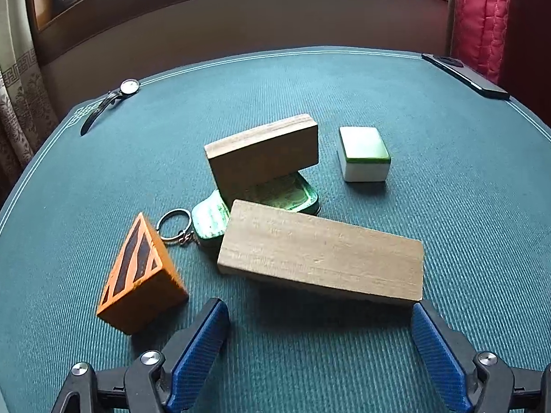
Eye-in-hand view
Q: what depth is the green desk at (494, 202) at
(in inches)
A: 6.8 inches
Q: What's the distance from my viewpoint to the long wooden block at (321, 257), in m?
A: 0.111 meters
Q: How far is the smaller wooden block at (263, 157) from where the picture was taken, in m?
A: 0.134 meters
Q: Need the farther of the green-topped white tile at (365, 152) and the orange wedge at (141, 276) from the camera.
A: The green-topped white tile
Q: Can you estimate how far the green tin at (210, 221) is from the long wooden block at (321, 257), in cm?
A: 6.0 centimeters
